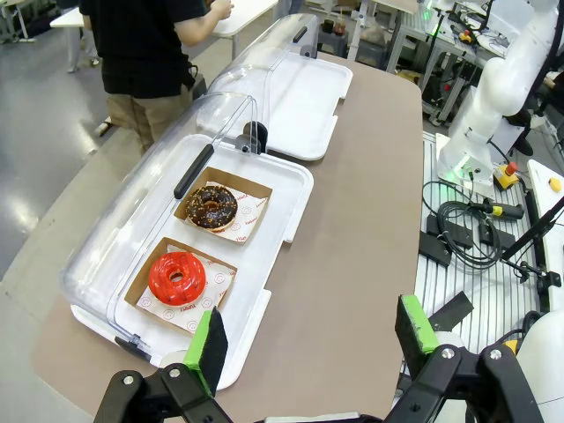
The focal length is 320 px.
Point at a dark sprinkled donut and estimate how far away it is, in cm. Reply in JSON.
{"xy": [212, 204], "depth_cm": 57.2}
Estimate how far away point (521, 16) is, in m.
1.547
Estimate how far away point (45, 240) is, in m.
1.438
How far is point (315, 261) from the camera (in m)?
0.565
